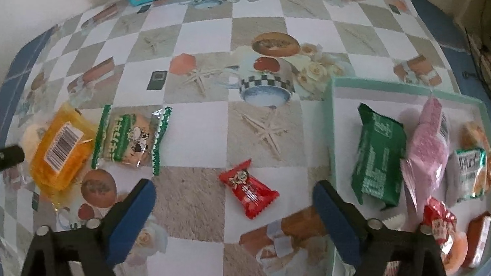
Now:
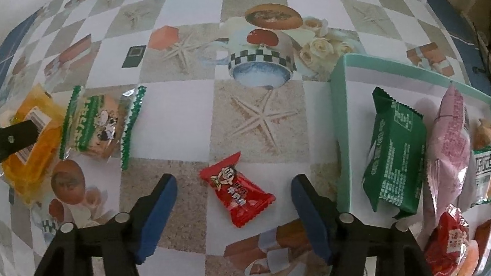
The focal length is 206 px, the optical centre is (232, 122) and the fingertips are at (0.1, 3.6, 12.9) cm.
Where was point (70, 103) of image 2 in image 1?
[102, 120]
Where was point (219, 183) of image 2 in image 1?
[235, 183]
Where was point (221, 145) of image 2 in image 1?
[235, 153]
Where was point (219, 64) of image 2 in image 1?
[231, 88]
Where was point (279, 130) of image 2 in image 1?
[281, 141]
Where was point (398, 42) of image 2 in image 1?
[385, 60]
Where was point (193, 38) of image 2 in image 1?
[208, 65]
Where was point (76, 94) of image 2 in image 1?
[106, 112]
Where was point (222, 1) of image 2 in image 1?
[231, 30]
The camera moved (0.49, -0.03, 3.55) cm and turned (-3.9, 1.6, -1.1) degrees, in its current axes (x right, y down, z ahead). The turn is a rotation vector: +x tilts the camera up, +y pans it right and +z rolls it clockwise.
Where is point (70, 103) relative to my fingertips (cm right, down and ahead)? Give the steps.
Same point in image 1: (102, 120)
Lens distortion: too large to triangulate
Depth by eye ≈ 13.7 cm
Right of the camera ≈ -14.0 cm
Down from the camera ≈ -1.6 cm
Offset = (right, down, depth) − fingertips = (-14.0, -1.6, 13.7) − (0.1, 3.6, 12.9) = (-14.1, -5.2, 0.8) cm
Would closing now pinch that exact spot? no
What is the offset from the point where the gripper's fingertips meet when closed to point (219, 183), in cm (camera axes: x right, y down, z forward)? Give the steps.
Same point in image 1: (235, 183)
Lens distortion: small
Without the rotation = (235, 183) rotated by (3.9, -1.6, 1.1) degrees = (228, 168)
Parallax in y = 168 − 183 = -15 px
Pixels from centre = 168 − 122 = 46 px
Depth = (focal length × move down − pixels from centre × move ahead) ÷ parallax = (206 × (-0.03) − 46 × 3.55) ÷ (-15) = (-6.18 − 163.3) ÷ (-15) = -169.48 ÷ (-15) = 11.3 cm
Right of the camera ≈ -0.7 cm
Down from the camera ≈ 3.5 cm
Offset = (right, down, depth) − fingertips = (-0.7, 3.5, 11.3) − (0.1, 3.6, 12.9) = (-0.8, -0.1, -1.6) cm
Would closing now pinch that exact spot? yes
